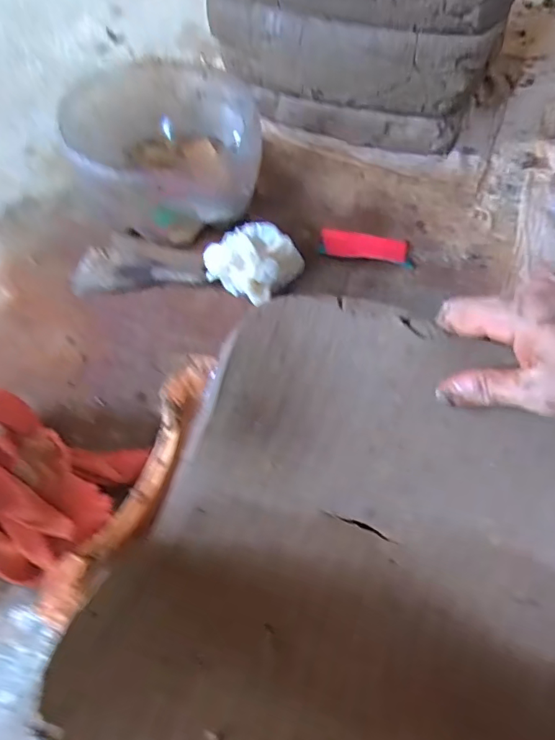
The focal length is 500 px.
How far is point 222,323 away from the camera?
1.917 feet

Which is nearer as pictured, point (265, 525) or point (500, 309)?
point (500, 309)

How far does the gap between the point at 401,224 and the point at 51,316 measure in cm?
47.6

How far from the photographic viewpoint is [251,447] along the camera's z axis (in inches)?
14.70

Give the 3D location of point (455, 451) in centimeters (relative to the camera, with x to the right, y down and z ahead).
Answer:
(12.5, 5.7, 34.9)

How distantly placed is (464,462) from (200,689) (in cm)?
22.0

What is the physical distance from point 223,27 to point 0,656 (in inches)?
31.51

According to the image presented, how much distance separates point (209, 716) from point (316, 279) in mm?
481

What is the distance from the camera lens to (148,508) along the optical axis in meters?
0.383

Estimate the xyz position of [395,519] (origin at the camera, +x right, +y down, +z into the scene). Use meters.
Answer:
(0.089, 0.113, 0.374)

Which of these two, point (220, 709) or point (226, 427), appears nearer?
point (220, 709)

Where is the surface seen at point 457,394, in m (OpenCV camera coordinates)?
(0.116, 0.016, 0.319)

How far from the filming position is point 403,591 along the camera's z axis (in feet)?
1.191

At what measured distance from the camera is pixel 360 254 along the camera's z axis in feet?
2.101

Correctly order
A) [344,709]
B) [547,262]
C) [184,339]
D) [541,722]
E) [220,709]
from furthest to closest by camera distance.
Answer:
[547,262] → [184,339] → [541,722] → [344,709] → [220,709]

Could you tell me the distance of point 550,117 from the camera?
0.785 meters

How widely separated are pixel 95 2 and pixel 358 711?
1.281 metres

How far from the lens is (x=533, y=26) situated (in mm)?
956

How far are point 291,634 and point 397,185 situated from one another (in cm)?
62.8

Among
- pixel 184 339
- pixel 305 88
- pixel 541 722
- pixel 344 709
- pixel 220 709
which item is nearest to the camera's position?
pixel 220 709

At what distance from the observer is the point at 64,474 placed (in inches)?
16.58

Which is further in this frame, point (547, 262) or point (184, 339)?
point (547, 262)

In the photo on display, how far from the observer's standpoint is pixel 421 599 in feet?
1.185
